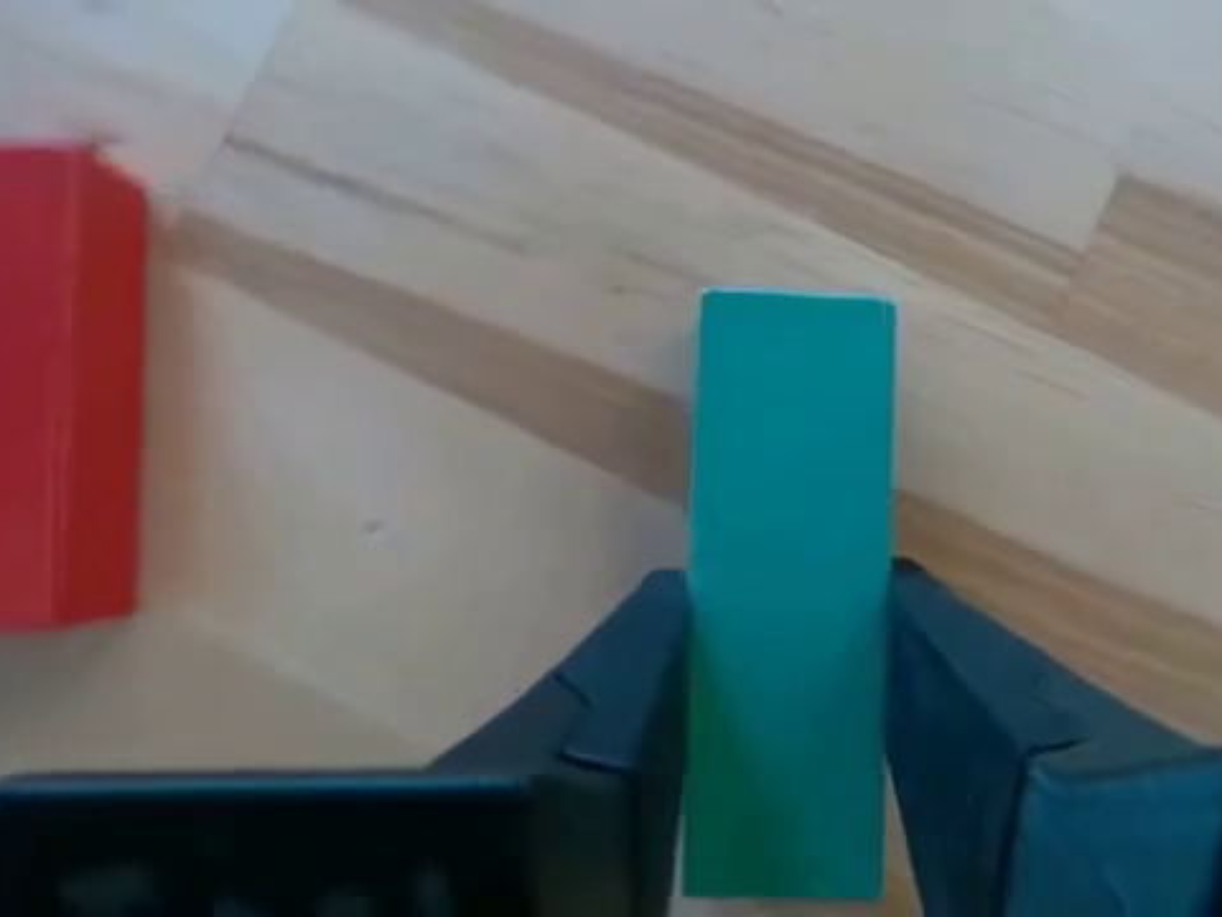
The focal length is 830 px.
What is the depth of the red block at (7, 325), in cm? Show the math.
Physical span ~ 5.9 cm
Endpoints: (7, 143), (7, 627)
Span in pixels = 627 - 143 = 484 px
Distance from the camera = focal length * physical span / span in pixels = 830 * 5.9 / 484 = 10.1 cm
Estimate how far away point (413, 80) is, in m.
0.117
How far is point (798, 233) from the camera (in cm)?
11.6
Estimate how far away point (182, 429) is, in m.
0.114
